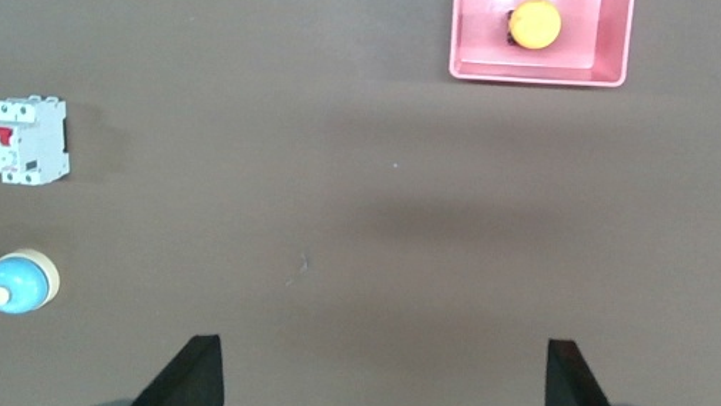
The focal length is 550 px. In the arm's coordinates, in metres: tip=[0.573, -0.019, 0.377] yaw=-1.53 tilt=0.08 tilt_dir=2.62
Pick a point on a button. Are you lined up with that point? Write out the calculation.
Button: at (536, 22)
Where the gripper would land: (427, 142)
Offset right in the picture ≈ 0.089 m
Offset up in the picture ≈ 0.109 m
Picture right, in the arm's axes = (cos(yaw), sin(yaw)) = (cos(-1.53), sin(-1.53)) = (0.041, -0.999)
Picture up, in the arm's axes = (-sin(yaw), cos(yaw)) = (0.999, 0.041)
Move = offset right × picture right + offset up × picture up = 0.089 × (0.041, -0.999) + 0.109 × (0.999, 0.041) = (0.113, -0.084) m
Goal = tip + move = (0.573, -0.019) + (0.113, -0.084) = (0.686, -0.103) m
Length of the move = √(0.113² + (-0.084)²) = 0.141 m
Lined up (within 0.02 m)? 0.141 ≥ 0.02, so no
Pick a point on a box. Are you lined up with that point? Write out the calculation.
Box: at (618, 20)
Where the gripper would land: (427, 142)
Offset right in the picture ≈ 0.166 m
Offset up in the picture ≈ 0.112 m
Picture right, in the arm's axes = (cos(yaw), sin(yaw)) = (cos(-1.53), sin(-1.53)) = (0.041, -0.999)
Picture up, in the arm's axes = (-sin(yaw), cos(yaw)) = (0.999, 0.041)
Move = offset right × picture right + offset up × picture up = 0.166 × (0.041, -0.999) + 0.112 × (0.999, 0.041) = (0.119, -0.161) m
Goal = tip + move = (0.573, -0.019) + (0.119, -0.161) = (0.692, -0.180) m
Length of the move = √(0.119² + (-0.161)²) = 0.200 m
Lined up (within 0.02 m)? 0.200 ≥ 0.02, so no
